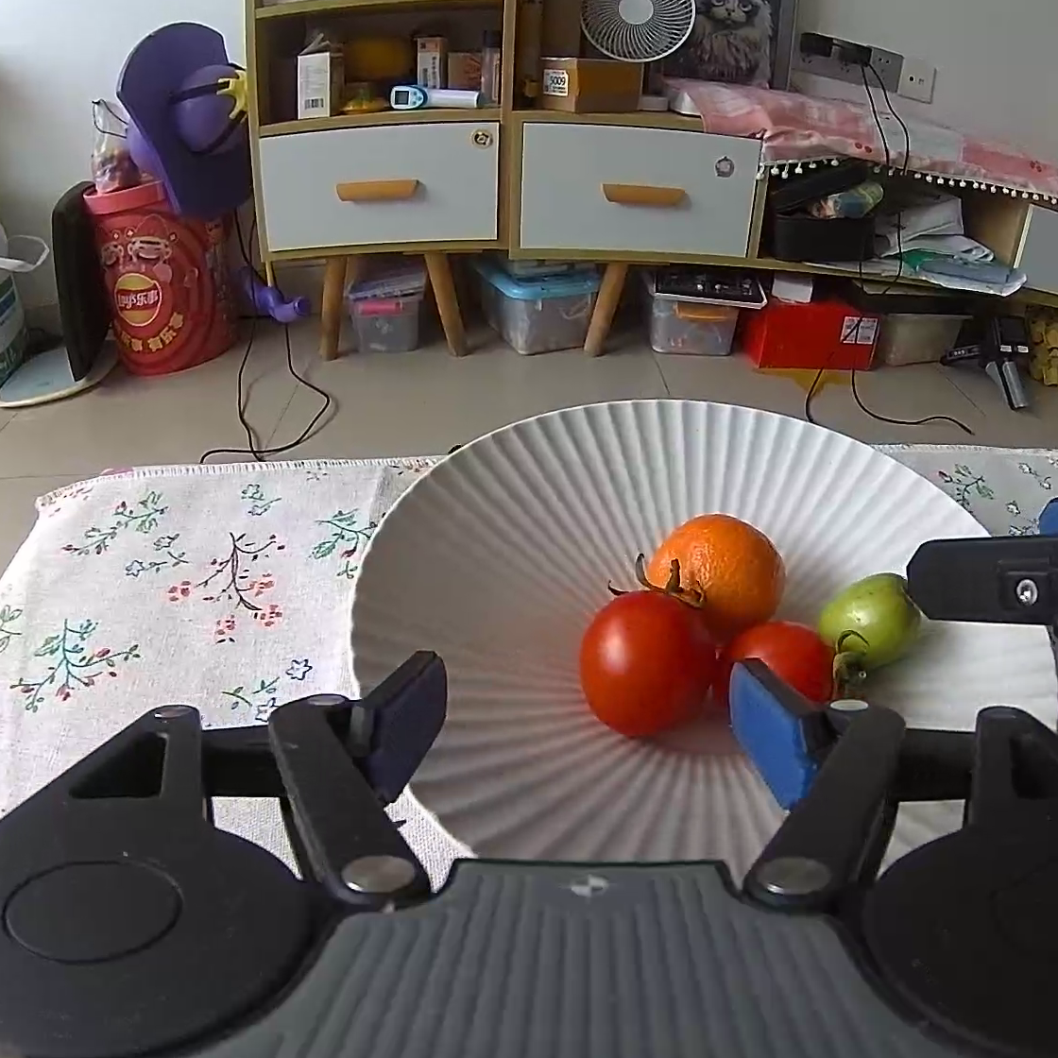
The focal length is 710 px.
farther object (the smaller red tomato at (x=795, y=652) | the white ribbed plate) ... The white ribbed plate
depth to the green fruit at (x=874, y=622) ... 18.3 centimetres
the large red tomato at (x=648, y=656) grip opening ... 3.7 centimetres
